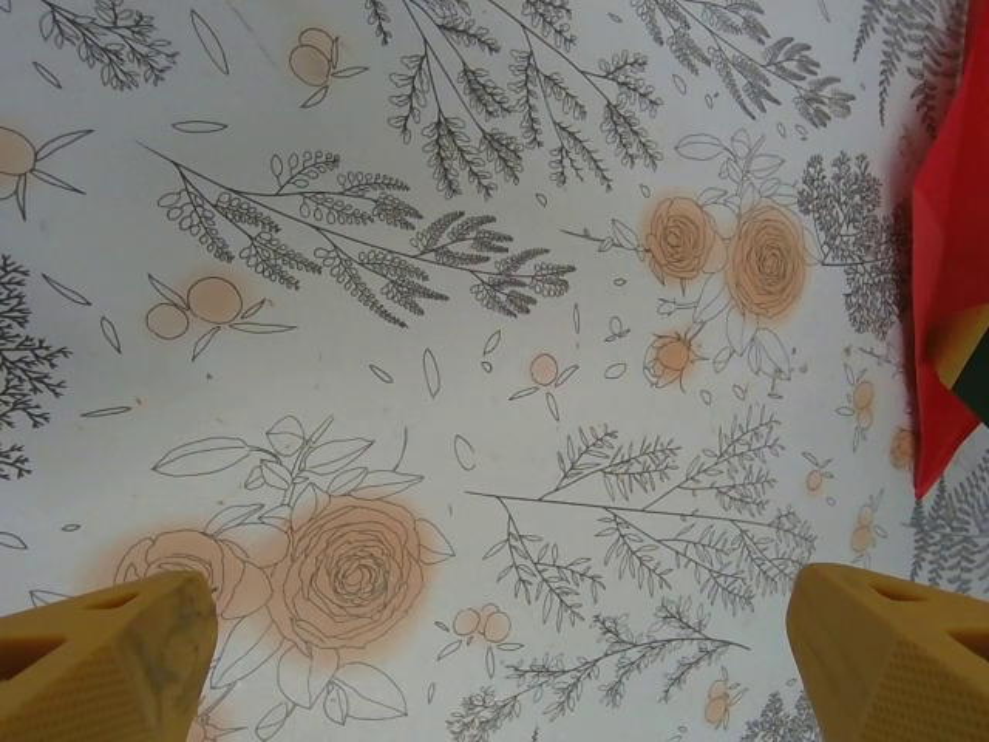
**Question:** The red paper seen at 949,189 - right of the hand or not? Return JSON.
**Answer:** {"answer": true}

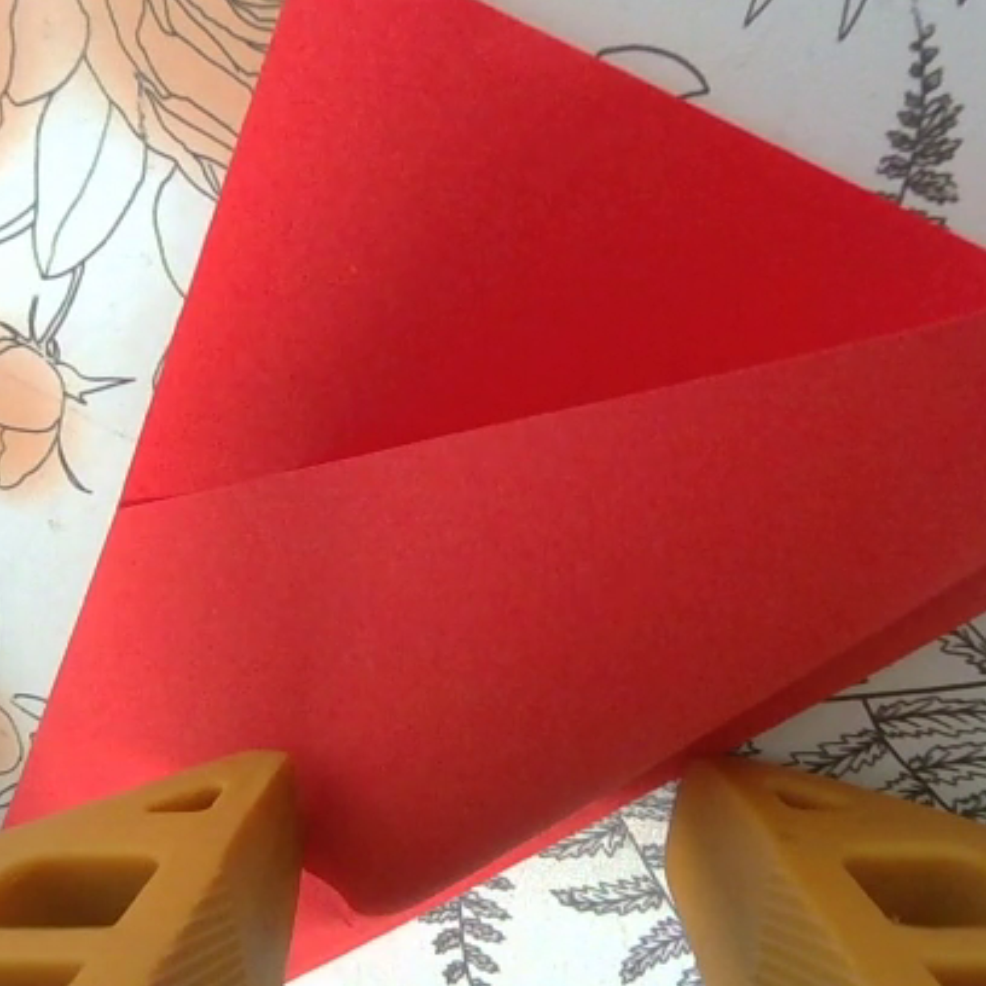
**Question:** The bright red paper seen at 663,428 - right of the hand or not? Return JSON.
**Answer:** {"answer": true}

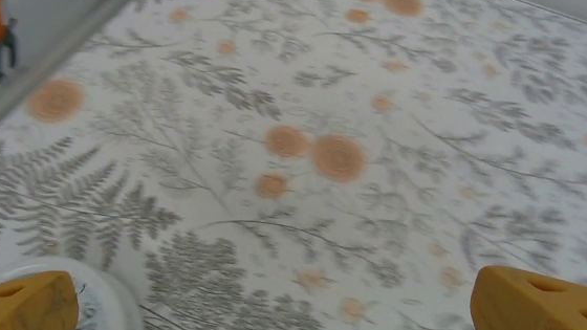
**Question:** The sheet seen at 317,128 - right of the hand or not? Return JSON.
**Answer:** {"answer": true}

